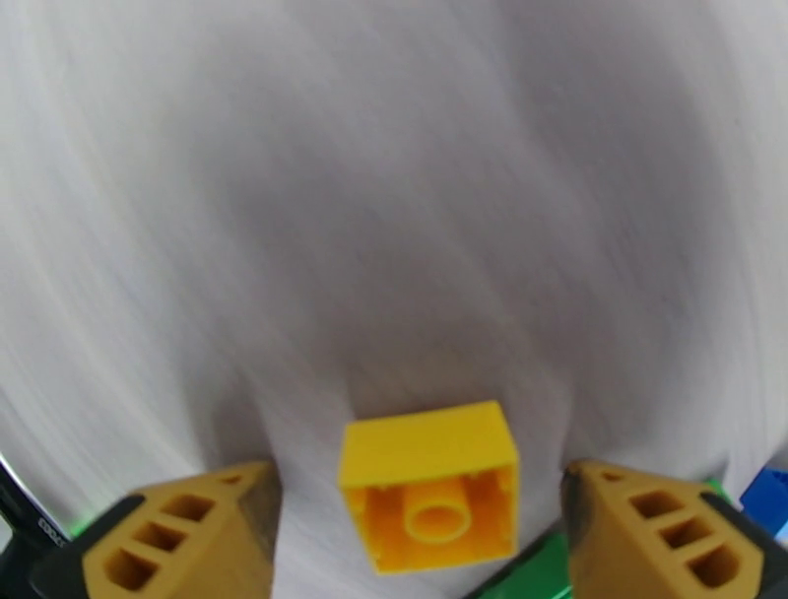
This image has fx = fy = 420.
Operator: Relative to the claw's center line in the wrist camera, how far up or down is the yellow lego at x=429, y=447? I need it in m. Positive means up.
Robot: +0.024
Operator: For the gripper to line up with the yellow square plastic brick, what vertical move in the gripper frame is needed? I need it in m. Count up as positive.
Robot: +0.020
